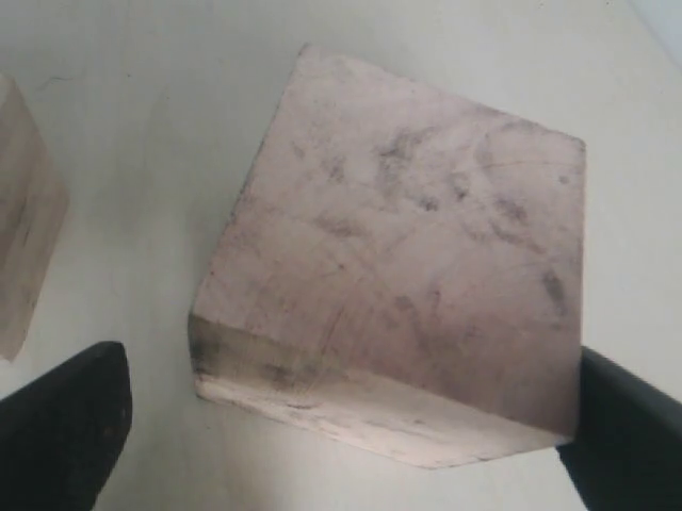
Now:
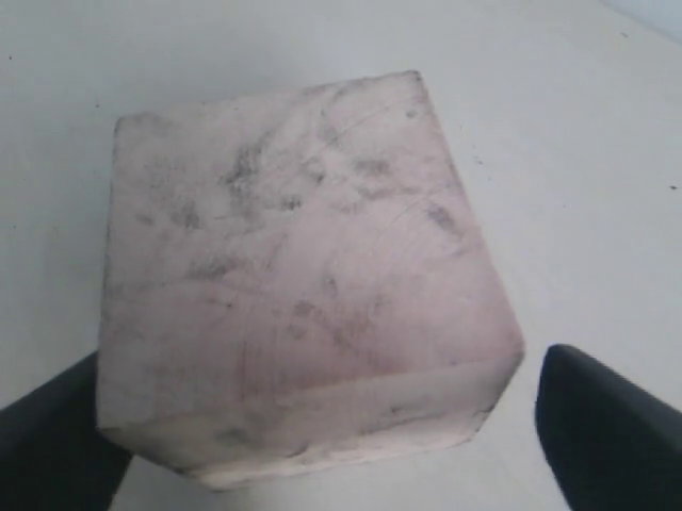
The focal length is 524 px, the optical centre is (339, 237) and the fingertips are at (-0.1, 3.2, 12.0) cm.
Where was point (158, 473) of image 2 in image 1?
[181, 361]
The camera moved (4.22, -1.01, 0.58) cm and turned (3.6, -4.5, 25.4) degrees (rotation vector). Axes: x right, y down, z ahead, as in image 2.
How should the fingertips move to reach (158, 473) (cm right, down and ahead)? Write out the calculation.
Match in image 1: (181, 361)
Lens distortion: small
With the camera's turn undone = (181, 361) rotated by (-3.6, 4.5, -25.4) degrees = (296, 441)
Shift in x = 296 − 158 = 138 px
Pixels from centre = 296 − 339 = -43 px
Depth = (focal length × move right − pixels from centre × move ahead) / shift = (524 × 4.22 − (-43) × 0.58) / 138 = (2211.28 − (-24.94)) / 138 = 2236.22 / 138 = 16.2 cm
Right of the camera = (x − centre x) × depth / focal length = (158 − 339) × 16.2 / 524 = -5.6 cm
Down from the camera = (y − centre y) × depth / focal length = (473 − 237) × 16.2 / 524 = 7.3 cm
Offset = (right, down, depth) − fingertips = (-5.6, 7.3, 16.2) − (-0.1, 3.2, 12.0) = (-5.5, 4.1, 4.2) cm
Would the fingertips close on that exact spot? no
